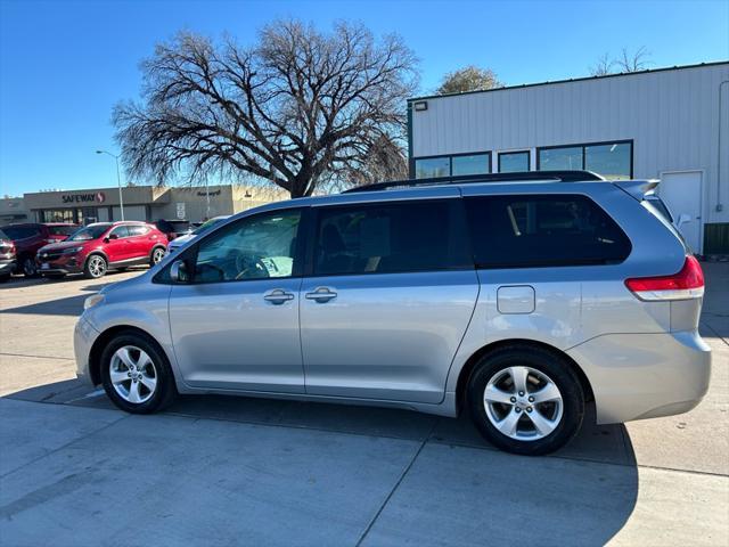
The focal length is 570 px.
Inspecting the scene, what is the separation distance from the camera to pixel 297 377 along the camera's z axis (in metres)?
4.26

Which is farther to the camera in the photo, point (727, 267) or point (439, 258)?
point (727, 267)

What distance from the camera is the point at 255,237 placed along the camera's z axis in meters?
4.55

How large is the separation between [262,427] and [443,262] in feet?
6.50

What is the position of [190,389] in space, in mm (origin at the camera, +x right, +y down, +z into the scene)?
(-1427, 950, 4664)

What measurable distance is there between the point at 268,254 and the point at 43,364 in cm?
404

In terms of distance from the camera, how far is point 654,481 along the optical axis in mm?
3465

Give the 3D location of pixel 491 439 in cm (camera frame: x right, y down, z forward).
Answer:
(86, 112, 384)

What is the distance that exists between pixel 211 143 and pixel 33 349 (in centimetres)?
2722

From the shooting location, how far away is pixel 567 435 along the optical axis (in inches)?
145

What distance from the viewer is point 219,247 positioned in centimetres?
460

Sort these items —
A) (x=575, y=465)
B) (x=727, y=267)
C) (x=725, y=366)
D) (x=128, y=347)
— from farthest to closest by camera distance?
(x=727, y=267) → (x=725, y=366) → (x=128, y=347) → (x=575, y=465)

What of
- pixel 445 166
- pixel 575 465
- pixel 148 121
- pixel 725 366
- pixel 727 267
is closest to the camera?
pixel 575 465

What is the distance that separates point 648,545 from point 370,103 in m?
31.7

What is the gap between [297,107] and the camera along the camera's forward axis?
3198 cm

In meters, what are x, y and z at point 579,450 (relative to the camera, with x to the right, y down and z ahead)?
(1.47, 1.21, 3.89)

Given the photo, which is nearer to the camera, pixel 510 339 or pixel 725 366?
pixel 510 339

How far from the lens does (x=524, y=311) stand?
362cm

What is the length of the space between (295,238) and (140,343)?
1641mm

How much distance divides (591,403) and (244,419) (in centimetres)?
279

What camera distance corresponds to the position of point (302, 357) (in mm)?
4195

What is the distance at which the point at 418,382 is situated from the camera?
3.94 m

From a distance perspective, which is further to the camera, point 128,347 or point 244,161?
point 244,161
